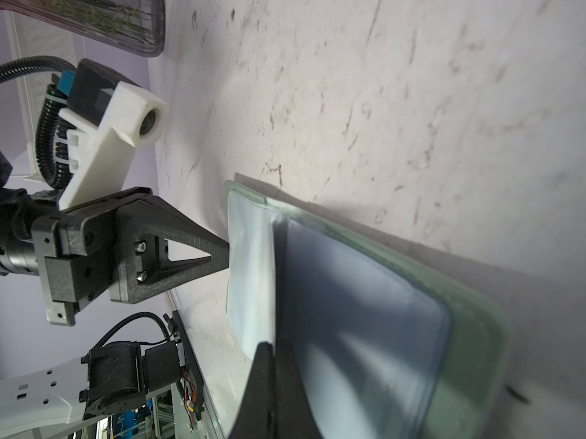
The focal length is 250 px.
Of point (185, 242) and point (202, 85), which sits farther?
point (202, 85)

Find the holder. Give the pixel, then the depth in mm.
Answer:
[473,315], 63 mm

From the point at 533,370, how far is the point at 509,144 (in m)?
0.045

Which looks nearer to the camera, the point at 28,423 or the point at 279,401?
the point at 279,401

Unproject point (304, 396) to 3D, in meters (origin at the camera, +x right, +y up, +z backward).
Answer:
(0.003, -0.045, -0.070)

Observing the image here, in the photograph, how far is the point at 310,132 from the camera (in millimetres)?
104

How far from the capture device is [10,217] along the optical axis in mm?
152

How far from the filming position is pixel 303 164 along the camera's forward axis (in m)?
0.110

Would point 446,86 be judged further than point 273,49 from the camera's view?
No

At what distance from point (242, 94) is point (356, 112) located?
9.4cm

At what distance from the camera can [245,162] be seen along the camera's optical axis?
0.157 meters

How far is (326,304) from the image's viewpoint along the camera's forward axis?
103 millimetres

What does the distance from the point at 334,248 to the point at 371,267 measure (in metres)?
0.016

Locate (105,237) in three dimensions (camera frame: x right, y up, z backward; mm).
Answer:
(-118, -10, -145)

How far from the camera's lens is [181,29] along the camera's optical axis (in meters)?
0.260

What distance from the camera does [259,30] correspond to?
12.8cm

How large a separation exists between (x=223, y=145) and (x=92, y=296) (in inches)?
5.32

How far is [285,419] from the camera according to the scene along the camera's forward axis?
0.062 m
